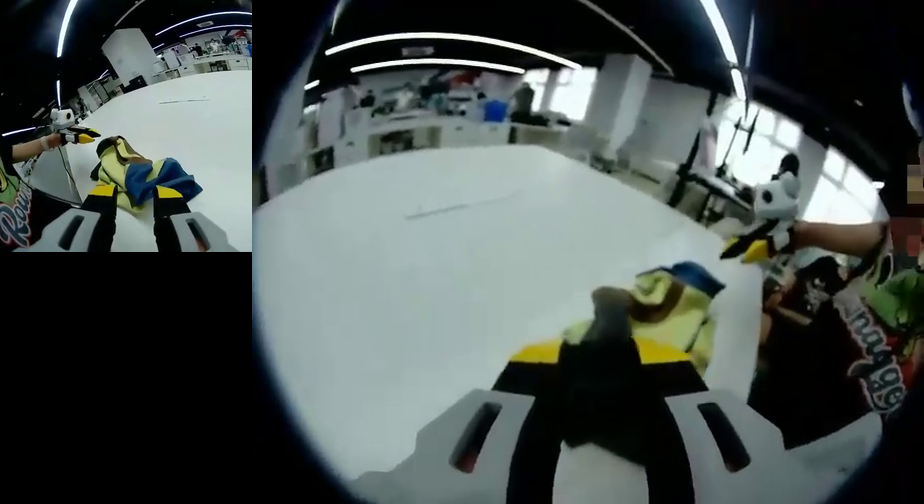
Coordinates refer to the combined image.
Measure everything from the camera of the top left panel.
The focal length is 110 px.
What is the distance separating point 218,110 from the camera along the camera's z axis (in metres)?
0.27

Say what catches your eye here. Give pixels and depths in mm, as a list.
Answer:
- garment (169, 178): 162 mm

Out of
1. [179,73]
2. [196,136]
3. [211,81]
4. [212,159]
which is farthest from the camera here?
[179,73]

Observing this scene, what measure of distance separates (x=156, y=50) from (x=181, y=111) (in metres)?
5.67

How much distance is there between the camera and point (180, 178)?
0.475 feet

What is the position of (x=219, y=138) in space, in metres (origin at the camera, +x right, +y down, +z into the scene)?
(0.219, 0.026, 0.192)

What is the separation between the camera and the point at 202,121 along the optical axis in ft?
0.91

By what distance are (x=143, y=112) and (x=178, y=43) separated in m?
5.67

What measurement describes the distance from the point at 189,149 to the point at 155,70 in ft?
8.70

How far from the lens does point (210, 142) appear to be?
0.20 meters

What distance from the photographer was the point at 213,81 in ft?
1.61

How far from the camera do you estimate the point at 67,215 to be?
4.6 cm

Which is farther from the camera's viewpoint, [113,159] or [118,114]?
[118,114]

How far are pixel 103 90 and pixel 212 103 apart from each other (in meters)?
5.70

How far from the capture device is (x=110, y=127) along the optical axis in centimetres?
66.1

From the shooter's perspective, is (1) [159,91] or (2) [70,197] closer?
(2) [70,197]

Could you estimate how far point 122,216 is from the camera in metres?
0.17

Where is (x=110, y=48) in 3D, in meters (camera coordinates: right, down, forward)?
(-0.490, -2.343, 2.724)
